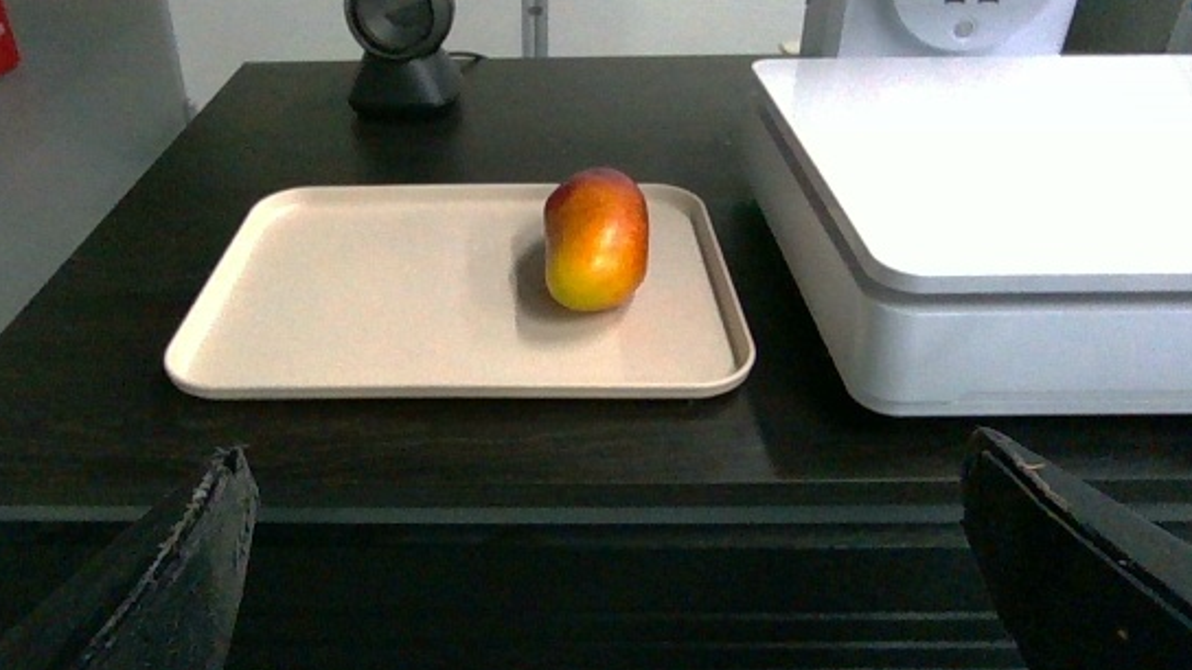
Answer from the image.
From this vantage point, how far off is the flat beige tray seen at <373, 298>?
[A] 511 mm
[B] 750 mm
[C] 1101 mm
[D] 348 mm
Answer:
[A]
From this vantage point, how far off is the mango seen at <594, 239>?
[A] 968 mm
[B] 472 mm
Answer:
[B]
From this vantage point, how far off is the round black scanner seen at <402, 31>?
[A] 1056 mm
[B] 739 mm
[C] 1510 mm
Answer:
[B]
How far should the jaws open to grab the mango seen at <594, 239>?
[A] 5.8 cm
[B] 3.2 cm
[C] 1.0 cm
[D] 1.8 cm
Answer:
[A]
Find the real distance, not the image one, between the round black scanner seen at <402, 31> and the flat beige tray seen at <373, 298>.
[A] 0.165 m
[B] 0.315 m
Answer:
[B]
